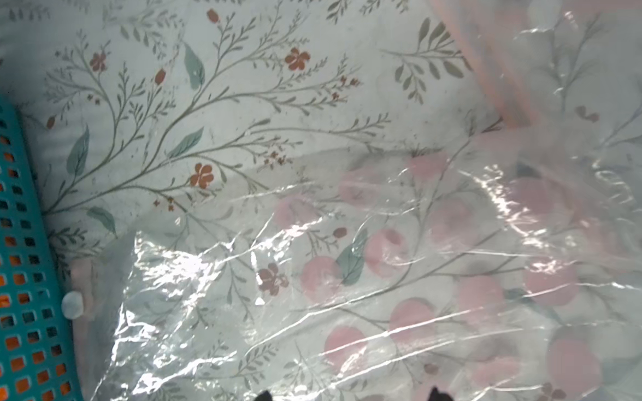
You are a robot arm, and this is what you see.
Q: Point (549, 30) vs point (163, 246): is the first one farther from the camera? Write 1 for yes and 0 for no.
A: 0
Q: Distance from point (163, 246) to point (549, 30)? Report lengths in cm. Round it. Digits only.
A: 26
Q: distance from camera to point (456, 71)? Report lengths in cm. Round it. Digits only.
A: 21
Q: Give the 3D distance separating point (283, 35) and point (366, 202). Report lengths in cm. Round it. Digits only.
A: 11
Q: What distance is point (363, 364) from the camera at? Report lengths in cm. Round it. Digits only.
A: 21
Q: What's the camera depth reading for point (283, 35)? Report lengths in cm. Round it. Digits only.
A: 24
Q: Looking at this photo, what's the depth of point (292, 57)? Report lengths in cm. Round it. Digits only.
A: 23
